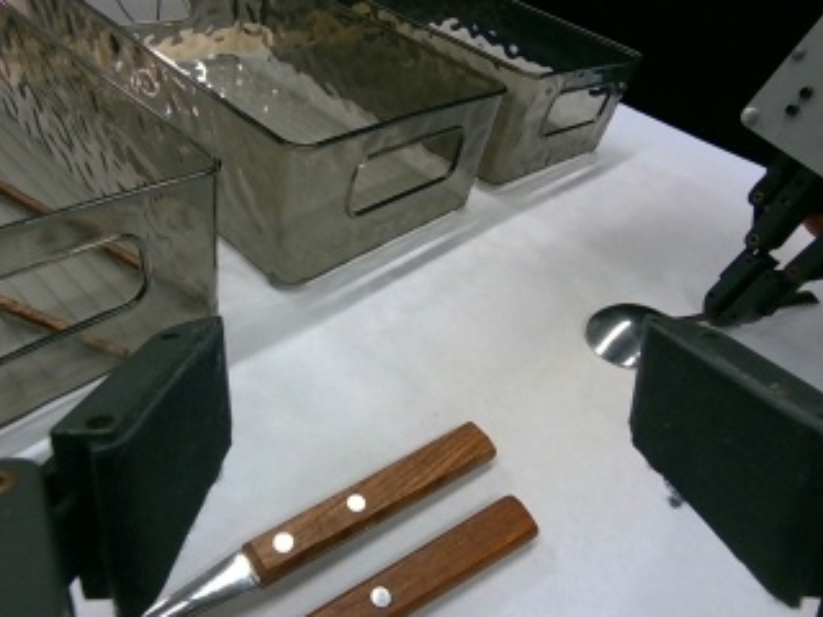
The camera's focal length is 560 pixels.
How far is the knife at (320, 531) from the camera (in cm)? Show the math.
Real size ≈ 1.3 cm
Endpoints: (309, 510), (330, 548)
Size in pixels = √((330 - 309)² + (548 - 510)²) = 43 px
Distance from the camera = focal length × real size / size in pixels = 560 × 1.3 / 43 = 16.9 cm
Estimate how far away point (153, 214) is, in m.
0.182
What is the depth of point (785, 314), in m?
0.329
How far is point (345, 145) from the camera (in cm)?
23.0
